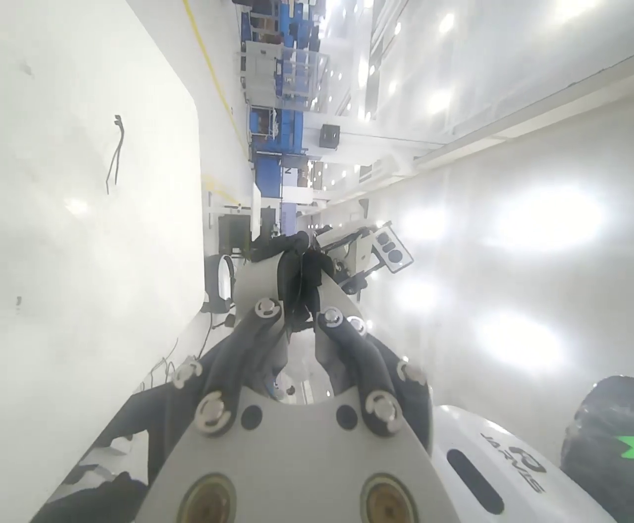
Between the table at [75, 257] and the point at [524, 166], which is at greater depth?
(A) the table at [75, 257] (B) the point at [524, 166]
B
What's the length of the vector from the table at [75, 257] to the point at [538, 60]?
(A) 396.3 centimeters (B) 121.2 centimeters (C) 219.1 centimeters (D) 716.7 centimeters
A
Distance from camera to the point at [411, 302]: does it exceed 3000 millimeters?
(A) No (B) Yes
B
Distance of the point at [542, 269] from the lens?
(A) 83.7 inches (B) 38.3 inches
A
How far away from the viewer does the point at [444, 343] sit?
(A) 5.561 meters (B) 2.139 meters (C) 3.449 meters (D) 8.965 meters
C
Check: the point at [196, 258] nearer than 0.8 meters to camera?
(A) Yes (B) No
A
